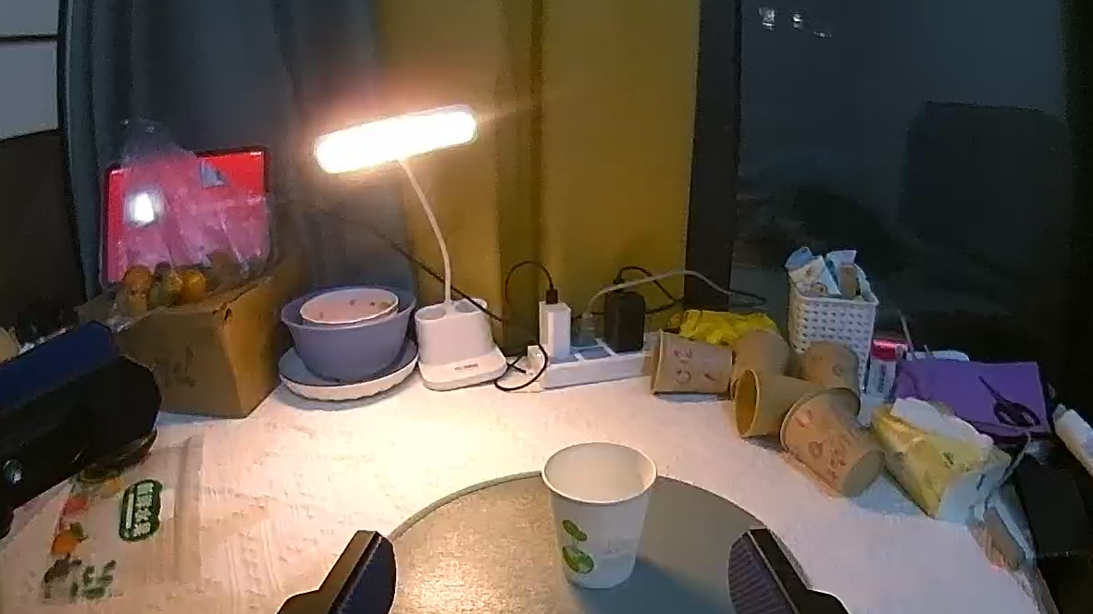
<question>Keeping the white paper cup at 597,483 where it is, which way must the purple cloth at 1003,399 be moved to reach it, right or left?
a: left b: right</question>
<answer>a</answer>
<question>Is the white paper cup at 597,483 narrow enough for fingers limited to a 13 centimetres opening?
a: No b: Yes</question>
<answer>b</answer>
